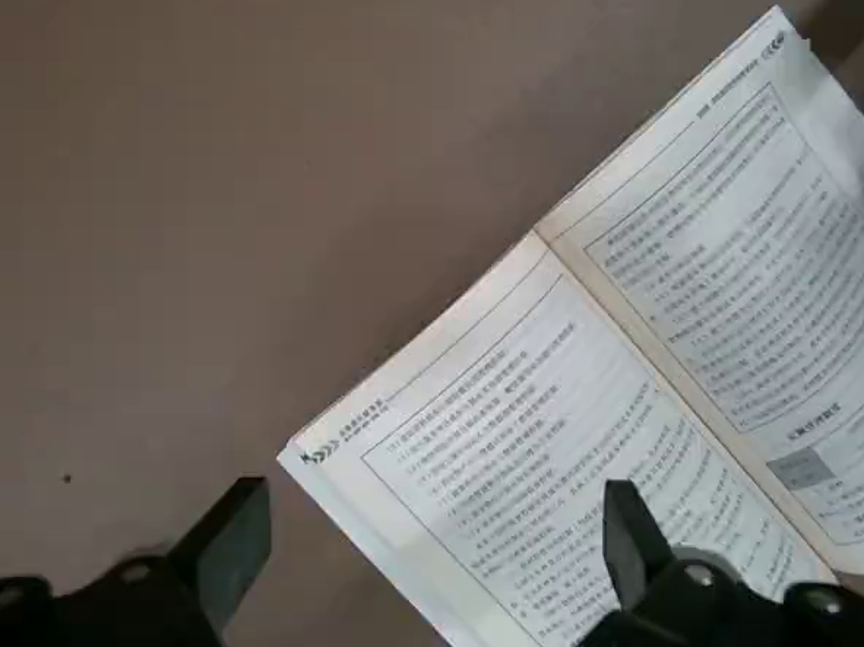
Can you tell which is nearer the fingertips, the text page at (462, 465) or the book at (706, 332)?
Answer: text page
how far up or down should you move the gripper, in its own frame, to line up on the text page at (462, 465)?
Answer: 28 mm down
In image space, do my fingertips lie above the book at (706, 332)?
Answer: no
